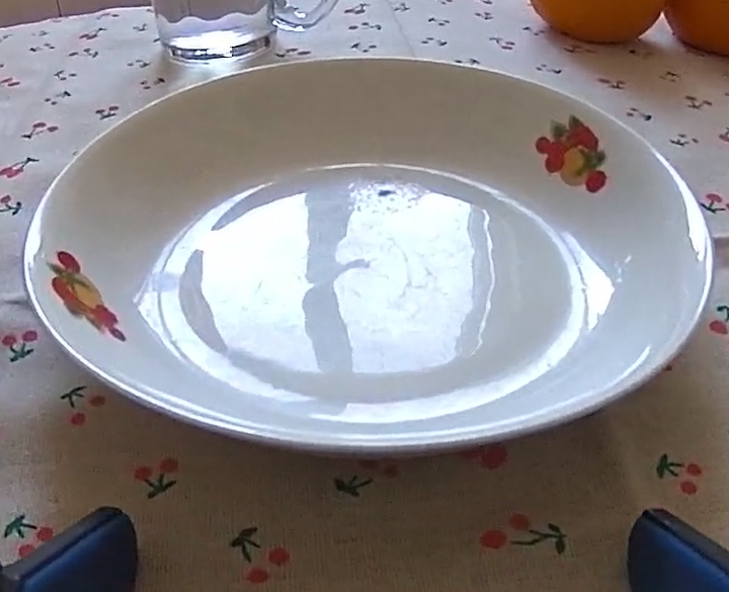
(1) Compute the depth of the surface at 70,513 in camera coordinates. [centimetres] Tell me briefly.
Solution: 15.6 cm, roughly.
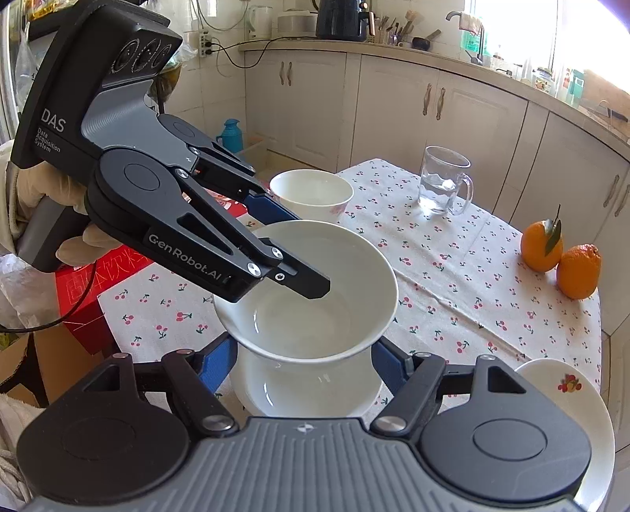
(2) Compute the depth of the surface at 433,177 in camera coordinates. [centimetres] Tell me briefly.
Solution: 41.8 cm, roughly.
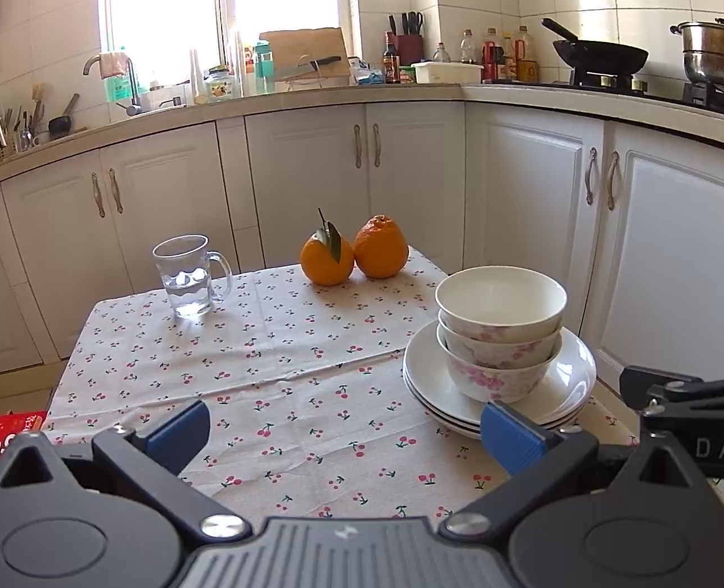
(3) Compute the depth of the surface at 652,366 in camera coordinates. [centimetres] Tell me briefly.
Solution: 82.0 cm, roughly.
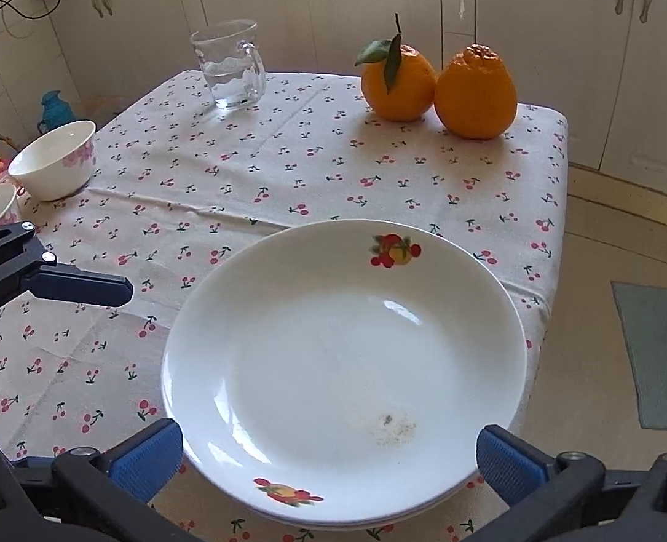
(4) Compute the depth of the surface at 647,8 in camera coordinates. [centimetres] Tell me briefly.
Solution: 72.9 cm, roughly.
